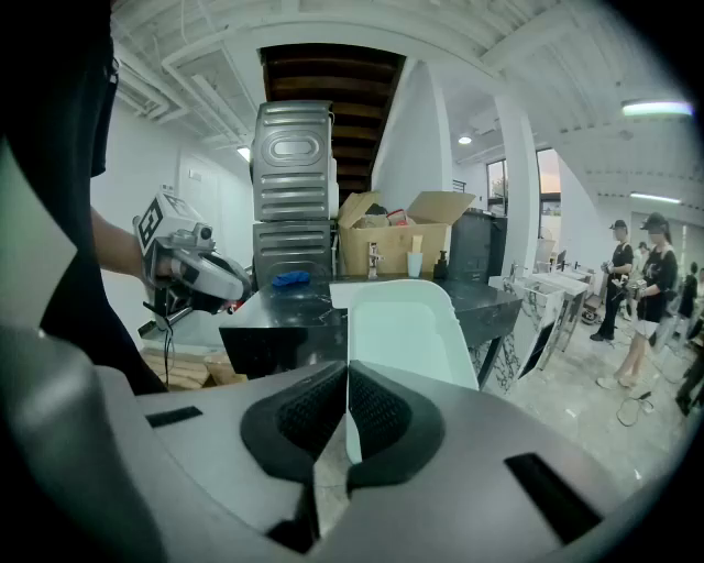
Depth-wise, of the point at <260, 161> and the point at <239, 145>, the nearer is the point at <260, 161>.
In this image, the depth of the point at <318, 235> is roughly 39.5 inches.
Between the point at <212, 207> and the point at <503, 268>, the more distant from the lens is the point at <212, 207>.
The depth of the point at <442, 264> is 30.1 inches.
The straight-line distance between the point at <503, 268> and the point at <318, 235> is 67.7 inches.
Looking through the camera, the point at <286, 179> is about 34.2 inches away.
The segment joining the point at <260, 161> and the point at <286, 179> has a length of 8.3 inches.
